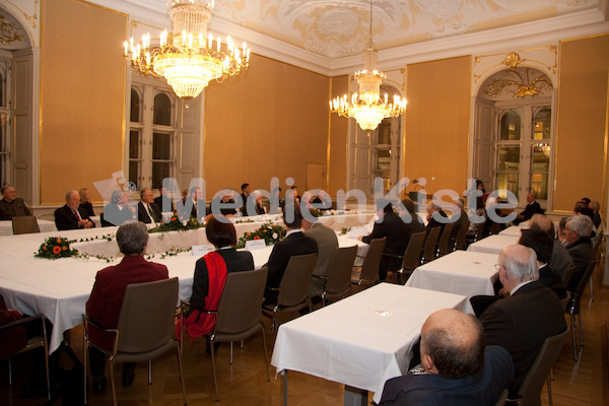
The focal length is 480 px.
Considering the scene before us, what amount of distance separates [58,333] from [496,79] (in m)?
11.8

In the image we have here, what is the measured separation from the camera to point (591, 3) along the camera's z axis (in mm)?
9961

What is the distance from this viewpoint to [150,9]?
954cm

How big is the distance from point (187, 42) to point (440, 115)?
26.2 ft

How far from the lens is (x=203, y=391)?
3.66m

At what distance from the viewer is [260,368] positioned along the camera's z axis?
4113 mm

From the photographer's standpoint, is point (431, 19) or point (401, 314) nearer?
point (401, 314)

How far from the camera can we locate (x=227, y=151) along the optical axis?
11508 millimetres

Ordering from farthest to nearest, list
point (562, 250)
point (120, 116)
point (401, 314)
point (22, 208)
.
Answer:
1. point (120, 116)
2. point (22, 208)
3. point (562, 250)
4. point (401, 314)

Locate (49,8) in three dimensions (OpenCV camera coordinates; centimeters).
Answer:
(-435, -331, 821)

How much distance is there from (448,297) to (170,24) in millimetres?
8629

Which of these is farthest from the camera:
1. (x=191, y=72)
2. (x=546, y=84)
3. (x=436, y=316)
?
(x=546, y=84)

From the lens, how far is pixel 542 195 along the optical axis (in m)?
12.3

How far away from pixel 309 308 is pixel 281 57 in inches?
364

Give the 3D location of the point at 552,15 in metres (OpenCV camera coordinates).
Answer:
(5.42, -4.09, 10.52)

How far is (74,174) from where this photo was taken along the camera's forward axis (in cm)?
874

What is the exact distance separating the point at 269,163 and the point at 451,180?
467 cm

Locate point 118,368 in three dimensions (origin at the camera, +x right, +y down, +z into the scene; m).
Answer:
(-1.55, 1.38, 4.00)

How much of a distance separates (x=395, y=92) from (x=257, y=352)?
10345mm

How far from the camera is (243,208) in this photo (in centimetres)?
998

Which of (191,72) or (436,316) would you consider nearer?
(436,316)

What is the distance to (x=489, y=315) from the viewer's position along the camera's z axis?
2.55 m

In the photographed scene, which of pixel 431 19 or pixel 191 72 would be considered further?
pixel 431 19
